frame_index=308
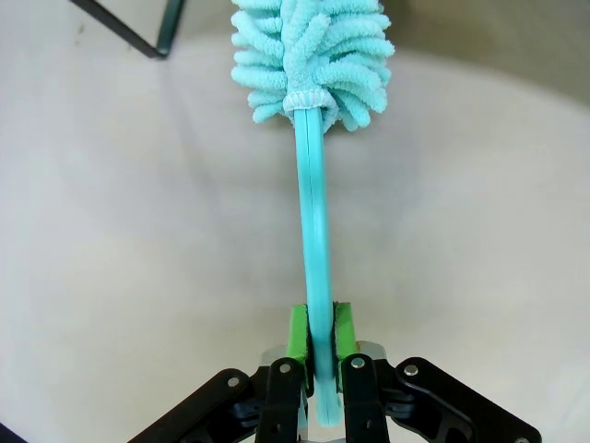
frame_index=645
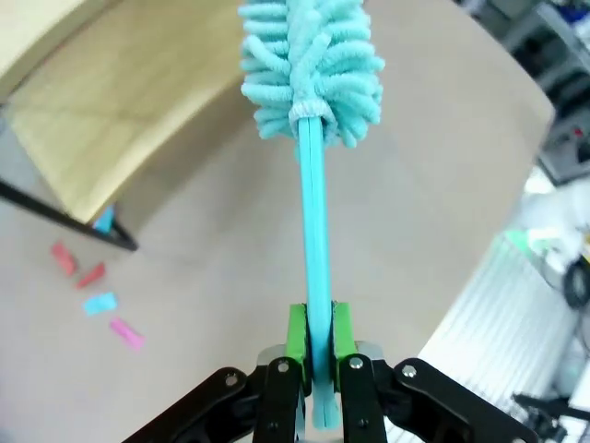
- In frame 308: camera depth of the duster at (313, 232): 12 centimeters.
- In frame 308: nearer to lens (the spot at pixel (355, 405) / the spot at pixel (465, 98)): The spot at pixel (355, 405).
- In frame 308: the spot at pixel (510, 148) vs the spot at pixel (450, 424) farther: The spot at pixel (510, 148).
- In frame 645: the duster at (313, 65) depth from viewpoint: 12 centimeters.
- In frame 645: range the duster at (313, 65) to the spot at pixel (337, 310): 10 centimeters.
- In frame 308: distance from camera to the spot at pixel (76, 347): 21 centimeters.
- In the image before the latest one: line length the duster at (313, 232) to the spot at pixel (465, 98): 13 centimeters.
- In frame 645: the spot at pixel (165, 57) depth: 28 centimeters.
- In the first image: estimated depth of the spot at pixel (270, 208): 19 centimeters.
